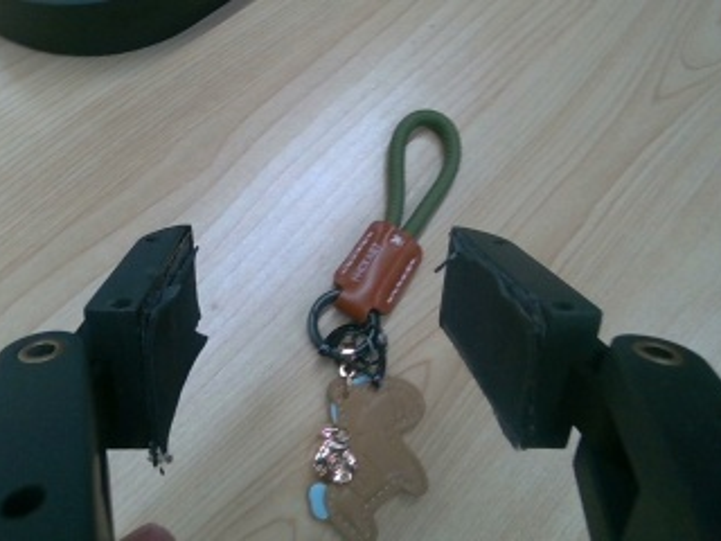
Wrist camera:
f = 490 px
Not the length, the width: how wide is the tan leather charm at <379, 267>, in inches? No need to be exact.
1
